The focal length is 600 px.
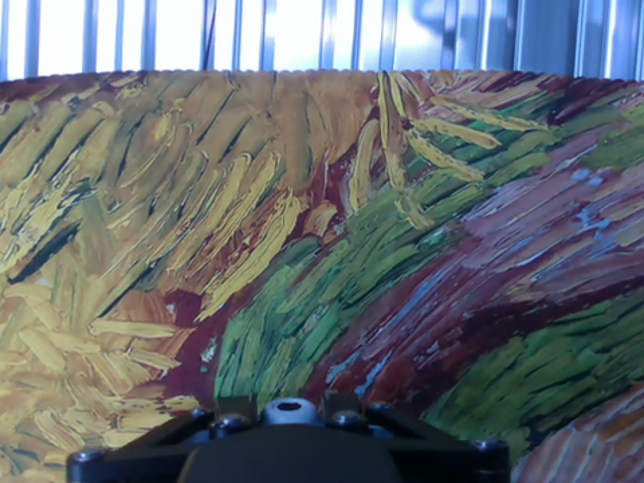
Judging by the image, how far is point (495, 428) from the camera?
1.357 feet

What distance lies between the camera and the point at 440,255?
0.407 metres

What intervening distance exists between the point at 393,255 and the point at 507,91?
12.9 cm

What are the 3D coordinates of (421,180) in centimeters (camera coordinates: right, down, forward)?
(6.6, -4.0, 40.3)

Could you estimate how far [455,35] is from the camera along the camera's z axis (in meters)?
0.399

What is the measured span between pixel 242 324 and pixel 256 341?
0.61 inches

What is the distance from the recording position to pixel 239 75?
398 mm

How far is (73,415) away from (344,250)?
21.7cm

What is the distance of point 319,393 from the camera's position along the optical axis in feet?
1.356

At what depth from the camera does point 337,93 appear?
39.9cm

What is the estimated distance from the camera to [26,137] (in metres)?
0.399

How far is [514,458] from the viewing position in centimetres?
41.4

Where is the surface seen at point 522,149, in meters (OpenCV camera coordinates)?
(0.131, -0.060, 0.401)

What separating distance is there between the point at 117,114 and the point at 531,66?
273 mm

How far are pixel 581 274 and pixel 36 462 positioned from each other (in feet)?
1.275

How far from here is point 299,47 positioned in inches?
15.71

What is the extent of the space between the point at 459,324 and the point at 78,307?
0.257m

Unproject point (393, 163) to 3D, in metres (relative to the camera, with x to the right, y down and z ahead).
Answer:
(0.047, -0.052, 0.402)
